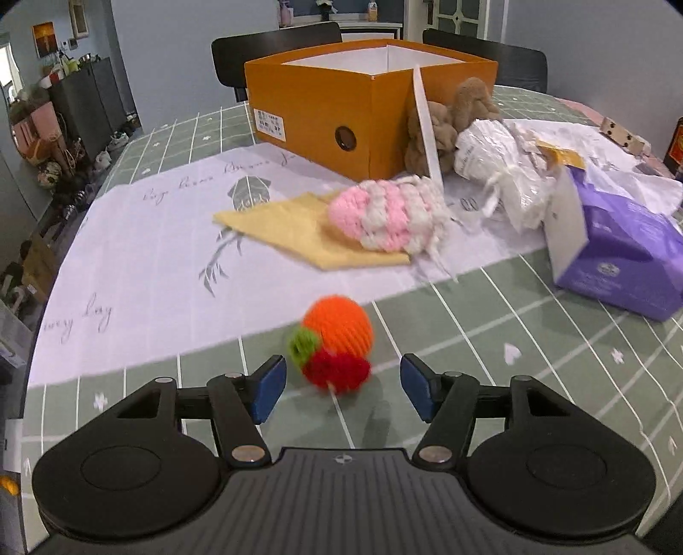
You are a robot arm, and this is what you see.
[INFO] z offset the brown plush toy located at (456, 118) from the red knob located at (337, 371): 10.3 centimeters.
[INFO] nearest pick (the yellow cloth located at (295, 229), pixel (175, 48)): The yellow cloth located at (295, 229).
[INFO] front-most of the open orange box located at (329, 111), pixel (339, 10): The open orange box located at (329, 111).
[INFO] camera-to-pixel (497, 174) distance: 25.3 centimeters.
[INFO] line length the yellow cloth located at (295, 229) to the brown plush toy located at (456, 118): 18.6 centimeters.
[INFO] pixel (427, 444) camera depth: 6.3 centimeters.
